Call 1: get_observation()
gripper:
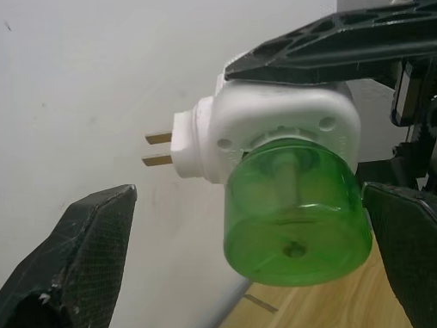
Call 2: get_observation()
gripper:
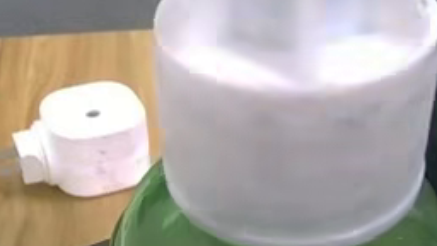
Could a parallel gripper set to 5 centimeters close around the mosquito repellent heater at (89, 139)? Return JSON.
{"estimate": false}
